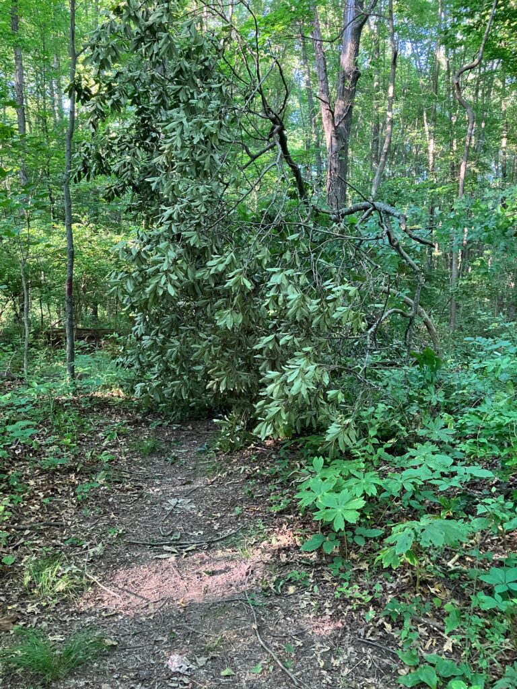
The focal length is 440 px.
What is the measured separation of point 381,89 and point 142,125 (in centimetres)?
1538

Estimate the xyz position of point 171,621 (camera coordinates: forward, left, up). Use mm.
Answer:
(2381, 472, -1498)

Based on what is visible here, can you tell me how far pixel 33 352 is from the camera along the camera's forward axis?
8.34 m

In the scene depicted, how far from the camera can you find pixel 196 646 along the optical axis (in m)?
2.21

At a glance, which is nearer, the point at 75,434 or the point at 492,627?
the point at 492,627

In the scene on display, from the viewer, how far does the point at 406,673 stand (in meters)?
2.00

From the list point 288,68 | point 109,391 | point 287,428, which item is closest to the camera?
point 287,428

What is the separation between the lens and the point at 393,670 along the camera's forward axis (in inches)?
79.7

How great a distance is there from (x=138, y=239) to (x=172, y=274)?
2.39ft

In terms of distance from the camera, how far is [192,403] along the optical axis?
4973mm

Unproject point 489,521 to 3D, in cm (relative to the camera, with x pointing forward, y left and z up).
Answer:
(238, -125, -96)

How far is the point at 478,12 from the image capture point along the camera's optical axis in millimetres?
7891

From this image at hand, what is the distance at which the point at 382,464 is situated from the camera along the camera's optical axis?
3365mm

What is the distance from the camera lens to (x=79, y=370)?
19.6 ft

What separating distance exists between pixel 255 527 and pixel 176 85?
13.8 ft

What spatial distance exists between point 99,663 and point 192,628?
472mm

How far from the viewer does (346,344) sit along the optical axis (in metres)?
3.75

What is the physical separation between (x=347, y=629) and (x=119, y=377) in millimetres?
4324

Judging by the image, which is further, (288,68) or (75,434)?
(288,68)

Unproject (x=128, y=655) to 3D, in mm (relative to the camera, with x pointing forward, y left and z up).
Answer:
(2154, 634, -1521)

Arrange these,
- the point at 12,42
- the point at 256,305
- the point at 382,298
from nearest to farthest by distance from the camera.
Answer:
the point at 256,305, the point at 382,298, the point at 12,42

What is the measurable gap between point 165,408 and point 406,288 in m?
3.30

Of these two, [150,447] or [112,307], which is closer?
[150,447]
